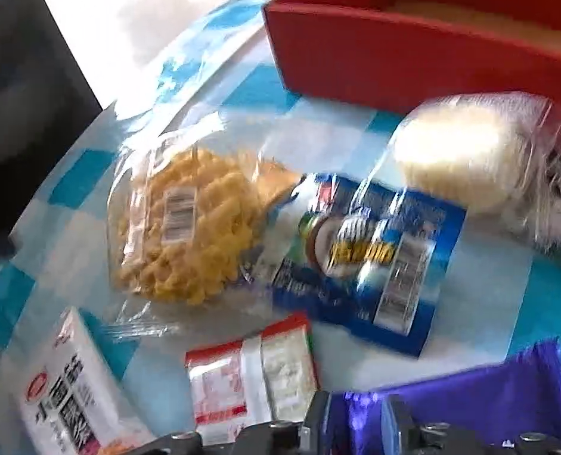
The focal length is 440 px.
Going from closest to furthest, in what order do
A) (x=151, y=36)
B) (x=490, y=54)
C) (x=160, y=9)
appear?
1. (x=490, y=54)
2. (x=151, y=36)
3. (x=160, y=9)

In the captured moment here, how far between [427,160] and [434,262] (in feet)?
0.150

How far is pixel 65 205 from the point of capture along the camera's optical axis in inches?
12.22

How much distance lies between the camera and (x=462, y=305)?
0.605 ft

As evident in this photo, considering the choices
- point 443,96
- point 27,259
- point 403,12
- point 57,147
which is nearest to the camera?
point 443,96

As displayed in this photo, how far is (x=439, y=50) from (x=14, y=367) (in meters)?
0.311

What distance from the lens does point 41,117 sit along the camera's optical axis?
447 mm

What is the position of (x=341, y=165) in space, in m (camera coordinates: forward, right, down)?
(0.253, 0.034, -0.036)

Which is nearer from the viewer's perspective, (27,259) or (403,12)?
(27,259)

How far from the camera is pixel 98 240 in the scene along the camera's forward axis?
275mm

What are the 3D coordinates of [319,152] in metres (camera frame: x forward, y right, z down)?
(0.264, 0.022, -0.045)

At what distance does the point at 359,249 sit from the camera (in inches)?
7.60

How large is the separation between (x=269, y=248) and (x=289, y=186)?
33mm

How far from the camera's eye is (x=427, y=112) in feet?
0.691

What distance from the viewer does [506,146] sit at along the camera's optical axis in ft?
0.572

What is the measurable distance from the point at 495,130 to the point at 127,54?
1124 millimetres

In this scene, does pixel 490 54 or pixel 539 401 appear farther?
pixel 490 54

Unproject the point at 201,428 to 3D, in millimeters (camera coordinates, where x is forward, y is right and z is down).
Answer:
(182, -38, 87)

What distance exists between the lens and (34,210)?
1.070 feet

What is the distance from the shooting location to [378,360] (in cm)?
18.1

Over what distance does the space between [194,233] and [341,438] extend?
10.7 centimetres

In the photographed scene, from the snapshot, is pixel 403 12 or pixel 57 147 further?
pixel 57 147

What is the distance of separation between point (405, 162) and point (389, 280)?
55 mm
